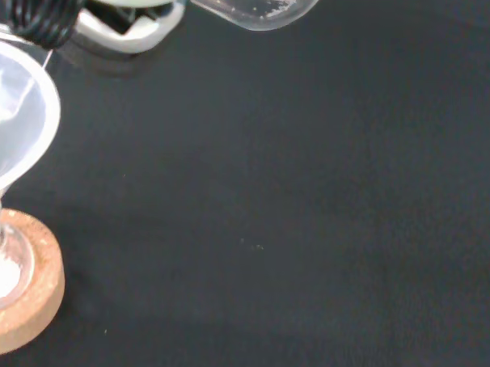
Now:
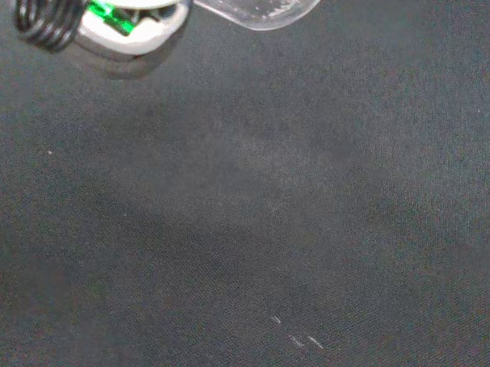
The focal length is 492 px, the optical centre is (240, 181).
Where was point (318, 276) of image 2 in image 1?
[261, 219]
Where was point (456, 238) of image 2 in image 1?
[324, 197]
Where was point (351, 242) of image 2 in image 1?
[275, 203]
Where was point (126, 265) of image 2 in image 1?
[171, 220]
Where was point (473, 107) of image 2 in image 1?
[329, 136]
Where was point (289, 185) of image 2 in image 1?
[242, 180]
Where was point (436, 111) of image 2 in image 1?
[310, 140]
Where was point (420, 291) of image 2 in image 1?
[309, 221]
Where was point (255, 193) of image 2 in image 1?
[226, 185]
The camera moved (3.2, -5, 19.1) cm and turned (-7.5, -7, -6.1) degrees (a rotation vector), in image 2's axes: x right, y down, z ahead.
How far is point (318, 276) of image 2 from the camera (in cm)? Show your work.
Same point in image 1: (261, 219)
Lens distortion: small
Without the rotation = (261, 219) rotated by (7.5, 7, 6.1) degrees = (321, 160)
Shift in y = 160 - 276 = -116 px
Pixels from centre = 160 - 181 = -21 px
Depth = (focal length * move down - pixels from centre * move ahead) / shift = (492 * (-5) - (-21) * 19.1) / (-116) = (-2460 - (-401.1)) / (-116) = -2058.9 / (-116) = 17.7 cm
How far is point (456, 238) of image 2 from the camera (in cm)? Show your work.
Same point in image 1: (324, 197)
Lens distortion: small
Without the rotation = (324, 197) rotated by (7.5, 7, 6.1) degrees = (389, 144)
Shift in y = 144 - 238 = -94 px
Pixels from centre = 144 - 181 = -37 px
Depth = (focal length * move down - pixels from centre * move ahead) / shift = (492 * (-5) - (-37) * 19.1) / (-94) = (-2460 - (-706.7)) / (-94) = -1753.3 / (-94) = 18.7 cm
